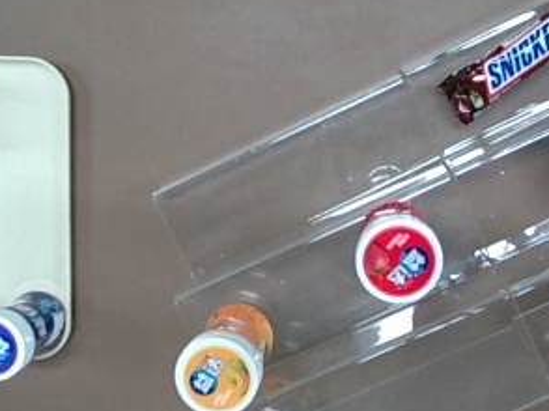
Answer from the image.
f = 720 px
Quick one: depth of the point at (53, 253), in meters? Approx. 0.659 m.
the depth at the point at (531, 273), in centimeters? Approx. 59.6 cm.
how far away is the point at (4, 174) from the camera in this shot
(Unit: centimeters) Approx. 65.5 cm.
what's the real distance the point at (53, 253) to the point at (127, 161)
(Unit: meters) Approx. 0.107 m.
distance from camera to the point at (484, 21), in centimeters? Approx. 57.5 cm.
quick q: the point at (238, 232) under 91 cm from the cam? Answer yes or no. Yes.
